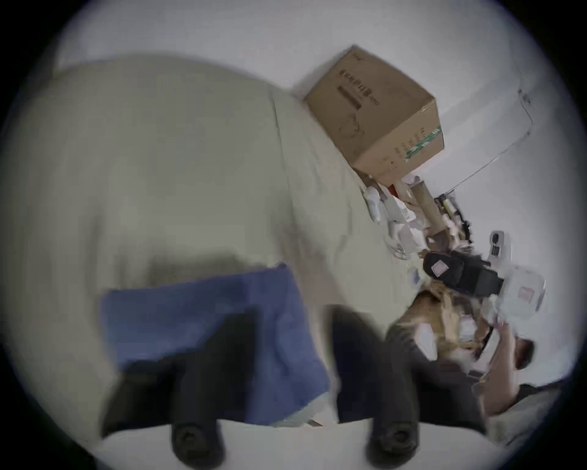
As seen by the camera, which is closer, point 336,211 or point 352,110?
point 336,211

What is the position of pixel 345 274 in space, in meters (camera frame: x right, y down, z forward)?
(0.106, 0.080, 0.342)

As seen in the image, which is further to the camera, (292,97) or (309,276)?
(292,97)

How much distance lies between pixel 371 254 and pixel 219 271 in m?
0.404

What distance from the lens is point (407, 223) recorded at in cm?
67.0

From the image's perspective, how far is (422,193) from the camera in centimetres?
129.9

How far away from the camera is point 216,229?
0.726 feet

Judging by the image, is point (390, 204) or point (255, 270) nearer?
point (255, 270)

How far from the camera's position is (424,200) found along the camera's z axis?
4.232 ft

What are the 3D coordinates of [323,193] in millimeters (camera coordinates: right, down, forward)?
(76, -108, 432)

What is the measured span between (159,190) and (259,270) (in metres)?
0.182

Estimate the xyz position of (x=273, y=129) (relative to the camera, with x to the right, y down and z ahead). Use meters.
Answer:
(-0.059, -0.303, 0.435)

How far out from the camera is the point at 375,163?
71.9 centimetres

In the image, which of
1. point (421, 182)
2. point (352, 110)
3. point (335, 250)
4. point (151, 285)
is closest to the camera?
point (151, 285)

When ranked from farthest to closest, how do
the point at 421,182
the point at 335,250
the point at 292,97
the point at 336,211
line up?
the point at 421,182
the point at 292,97
the point at 336,211
the point at 335,250

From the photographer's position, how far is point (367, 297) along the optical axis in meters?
0.358

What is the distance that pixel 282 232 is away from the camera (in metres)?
0.291

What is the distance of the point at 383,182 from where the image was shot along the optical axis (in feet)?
3.008

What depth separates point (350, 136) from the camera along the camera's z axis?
2.209 ft

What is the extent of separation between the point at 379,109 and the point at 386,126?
0.318 feet

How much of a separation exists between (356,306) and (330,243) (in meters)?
0.142

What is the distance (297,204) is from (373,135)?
538 mm

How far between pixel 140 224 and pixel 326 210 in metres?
0.364
